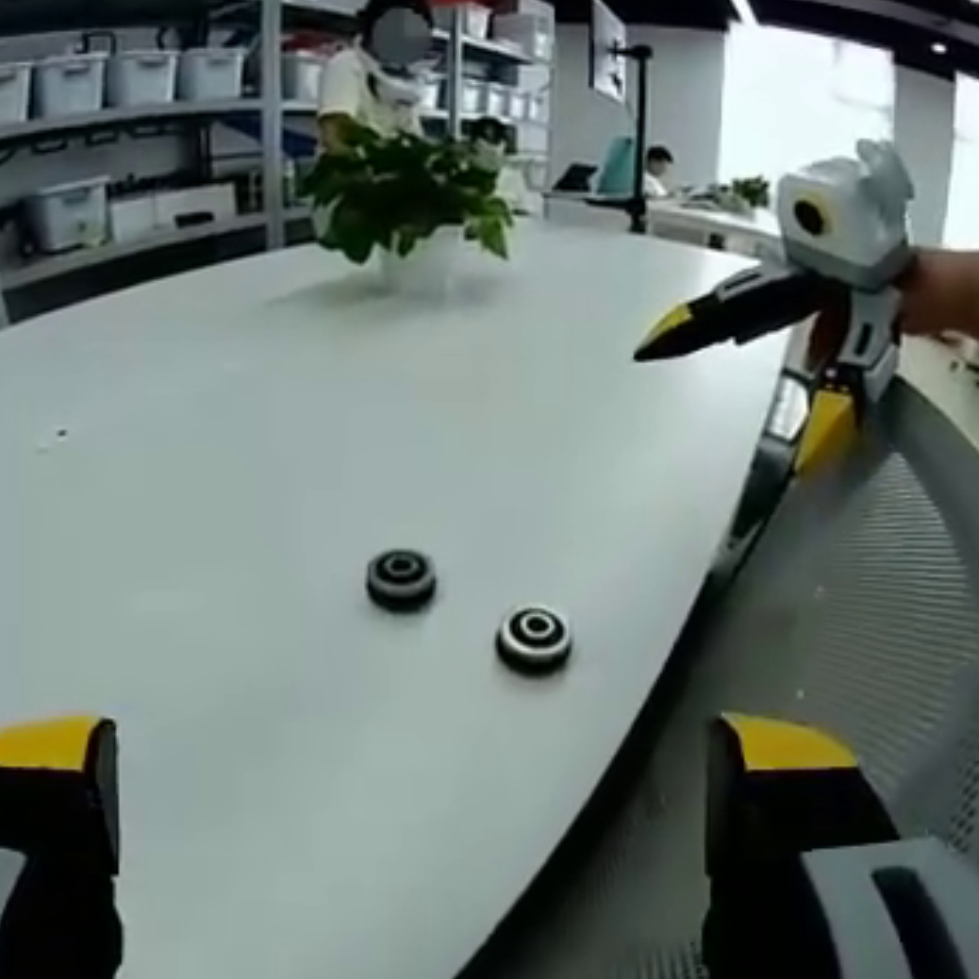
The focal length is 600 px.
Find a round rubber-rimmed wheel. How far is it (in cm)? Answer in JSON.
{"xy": [536, 643], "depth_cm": 31.7}
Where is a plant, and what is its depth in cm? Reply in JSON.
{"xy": [403, 188], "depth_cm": 88.8}
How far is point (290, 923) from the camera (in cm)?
18.9
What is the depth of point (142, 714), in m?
0.278
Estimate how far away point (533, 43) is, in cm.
374.4
